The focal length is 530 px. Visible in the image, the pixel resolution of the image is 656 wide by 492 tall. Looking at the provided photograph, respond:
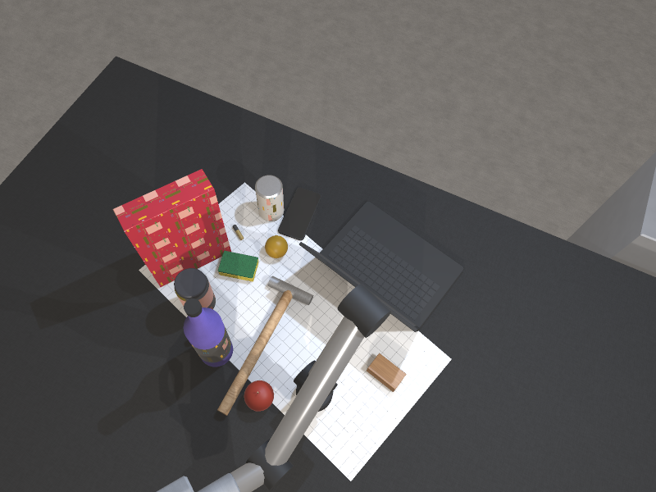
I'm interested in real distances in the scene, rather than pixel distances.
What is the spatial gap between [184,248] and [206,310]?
0.718 feet

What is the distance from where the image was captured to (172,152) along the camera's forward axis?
1444mm

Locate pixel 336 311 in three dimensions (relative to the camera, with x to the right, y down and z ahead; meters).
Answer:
(0.021, 0.156, 1.266)

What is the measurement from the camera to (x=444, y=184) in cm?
244.8

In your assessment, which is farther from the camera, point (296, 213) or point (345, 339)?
point (296, 213)

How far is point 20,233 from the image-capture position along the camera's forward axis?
1.318m

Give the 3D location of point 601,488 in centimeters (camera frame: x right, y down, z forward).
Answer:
(57.9, 51.3, 112.1)

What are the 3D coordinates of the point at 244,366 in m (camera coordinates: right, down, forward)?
(-0.185, 0.268, 1.174)

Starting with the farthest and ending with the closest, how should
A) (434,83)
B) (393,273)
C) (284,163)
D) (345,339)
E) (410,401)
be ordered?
(434,83) > (284,163) > (393,273) > (410,401) > (345,339)

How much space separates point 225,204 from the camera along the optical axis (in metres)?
1.380

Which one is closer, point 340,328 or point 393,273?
point 340,328

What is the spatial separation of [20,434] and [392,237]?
942mm

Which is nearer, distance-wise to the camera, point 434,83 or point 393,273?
point 393,273

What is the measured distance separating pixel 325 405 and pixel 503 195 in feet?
5.365

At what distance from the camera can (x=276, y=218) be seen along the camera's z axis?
4.445 ft

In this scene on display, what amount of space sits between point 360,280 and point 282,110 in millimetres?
1531

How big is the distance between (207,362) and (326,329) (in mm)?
280

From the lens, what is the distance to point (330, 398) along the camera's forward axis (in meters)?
1.144

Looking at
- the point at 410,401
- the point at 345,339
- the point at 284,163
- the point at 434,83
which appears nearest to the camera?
the point at 345,339

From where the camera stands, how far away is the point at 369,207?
1.383 meters

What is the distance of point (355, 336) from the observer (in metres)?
0.881

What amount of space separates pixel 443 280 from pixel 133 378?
756mm

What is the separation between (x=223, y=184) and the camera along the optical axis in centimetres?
140.8
